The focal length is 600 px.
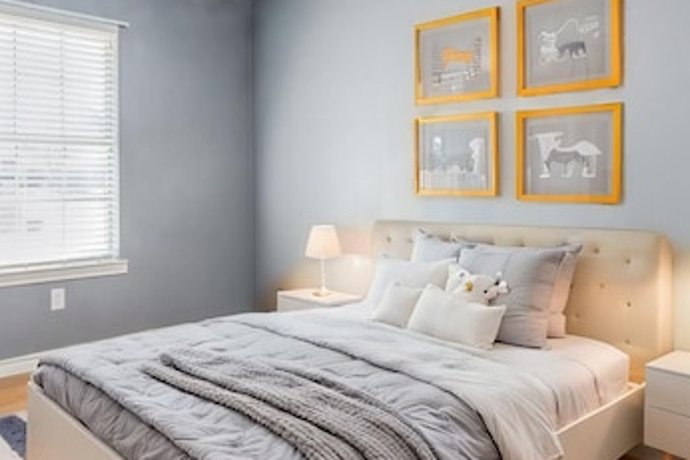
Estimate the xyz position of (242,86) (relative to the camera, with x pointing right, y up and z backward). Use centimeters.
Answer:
(-85, 119, -481)

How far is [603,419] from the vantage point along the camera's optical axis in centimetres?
256

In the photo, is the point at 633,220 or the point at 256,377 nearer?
the point at 256,377

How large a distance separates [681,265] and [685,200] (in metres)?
0.29

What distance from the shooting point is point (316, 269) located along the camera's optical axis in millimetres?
4548

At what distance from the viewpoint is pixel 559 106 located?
3.19m

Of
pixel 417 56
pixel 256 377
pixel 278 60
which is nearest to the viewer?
pixel 256 377

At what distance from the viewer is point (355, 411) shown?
6.21 ft

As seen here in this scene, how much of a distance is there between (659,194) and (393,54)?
1752mm

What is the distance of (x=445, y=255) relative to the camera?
3.29 meters

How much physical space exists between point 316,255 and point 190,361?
1.85 m

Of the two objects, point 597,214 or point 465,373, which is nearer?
point 465,373

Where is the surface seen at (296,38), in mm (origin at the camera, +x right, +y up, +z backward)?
(-382, 1478, -4503)

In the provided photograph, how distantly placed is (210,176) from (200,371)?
2.70 meters

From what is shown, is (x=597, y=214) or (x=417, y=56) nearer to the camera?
(x=597, y=214)

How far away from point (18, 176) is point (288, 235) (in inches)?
79.4

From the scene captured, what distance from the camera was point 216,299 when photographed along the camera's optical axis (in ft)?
15.6

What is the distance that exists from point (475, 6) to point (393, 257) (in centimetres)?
154

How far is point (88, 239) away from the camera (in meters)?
3.99

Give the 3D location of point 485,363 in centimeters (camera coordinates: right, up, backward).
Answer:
(52, -50, -247)

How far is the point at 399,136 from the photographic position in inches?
154

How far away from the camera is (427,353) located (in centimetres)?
254

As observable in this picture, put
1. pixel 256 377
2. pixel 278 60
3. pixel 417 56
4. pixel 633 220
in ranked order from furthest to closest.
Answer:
pixel 278 60, pixel 417 56, pixel 633 220, pixel 256 377
